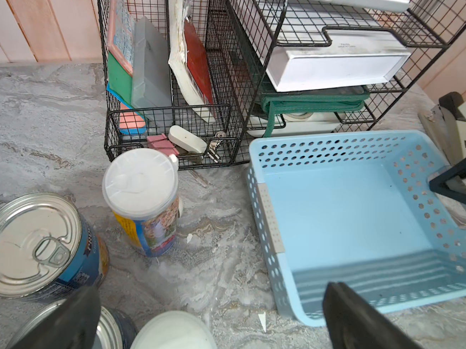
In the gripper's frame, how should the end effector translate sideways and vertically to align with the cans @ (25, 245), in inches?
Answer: left by 6.5; down by 2.8
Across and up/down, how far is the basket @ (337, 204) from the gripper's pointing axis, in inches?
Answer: right by 8.0; down by 5.8
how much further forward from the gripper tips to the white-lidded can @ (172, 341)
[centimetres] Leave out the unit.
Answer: 3.4
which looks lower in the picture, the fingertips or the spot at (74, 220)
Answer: the fingertips
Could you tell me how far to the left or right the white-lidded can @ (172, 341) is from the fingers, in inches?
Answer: left by 1.1
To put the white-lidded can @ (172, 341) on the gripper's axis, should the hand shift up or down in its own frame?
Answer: down
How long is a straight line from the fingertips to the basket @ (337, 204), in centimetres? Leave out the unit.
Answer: 35.2
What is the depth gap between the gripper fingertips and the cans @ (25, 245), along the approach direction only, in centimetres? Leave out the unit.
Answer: 9.3
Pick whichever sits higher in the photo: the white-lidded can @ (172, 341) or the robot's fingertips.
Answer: the robot's fingertips
